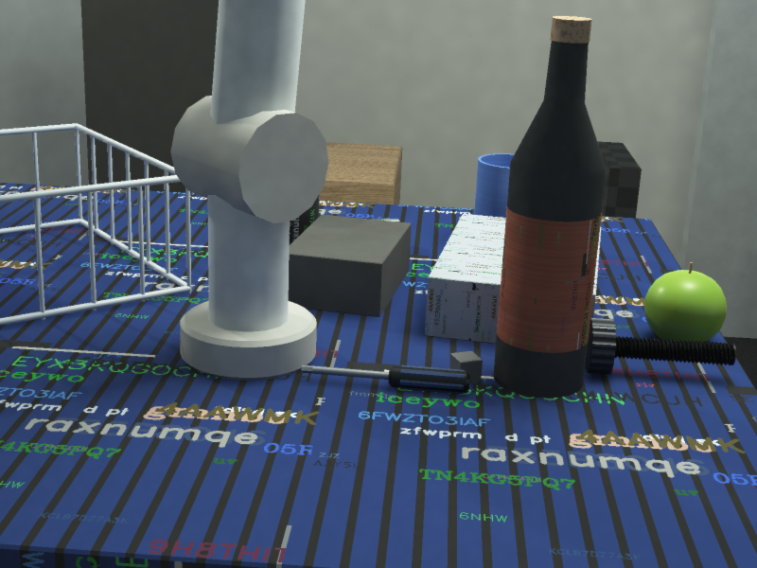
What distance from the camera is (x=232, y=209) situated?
904 millimetres

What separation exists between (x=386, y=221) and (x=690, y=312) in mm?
347

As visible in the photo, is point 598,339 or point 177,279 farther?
point 177,279

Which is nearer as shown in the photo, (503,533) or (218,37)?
(503,533)

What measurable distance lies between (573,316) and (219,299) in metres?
0.293

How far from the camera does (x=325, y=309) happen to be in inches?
42.96

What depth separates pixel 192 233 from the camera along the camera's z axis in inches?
52.13

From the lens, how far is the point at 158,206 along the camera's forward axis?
1429 millimetres

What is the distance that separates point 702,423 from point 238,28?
18.76 inches

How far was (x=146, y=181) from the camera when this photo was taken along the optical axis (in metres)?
1.061

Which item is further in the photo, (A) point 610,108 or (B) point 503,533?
(A) point 610,108

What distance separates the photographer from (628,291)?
118.8 centimetres

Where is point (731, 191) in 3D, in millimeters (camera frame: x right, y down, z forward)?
(1021, -266, 3238)

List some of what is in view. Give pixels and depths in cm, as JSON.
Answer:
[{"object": "bolt", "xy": [648, 349], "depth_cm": 95.9}, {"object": "screwdriver", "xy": [407, 377], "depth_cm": 91.5}]

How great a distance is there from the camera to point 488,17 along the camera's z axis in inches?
160.30

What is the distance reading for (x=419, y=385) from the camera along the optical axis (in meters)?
0.915

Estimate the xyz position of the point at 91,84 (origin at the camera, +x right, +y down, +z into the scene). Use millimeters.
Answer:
(-702, -487, 2741)

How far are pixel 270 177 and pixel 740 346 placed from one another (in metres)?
2.707
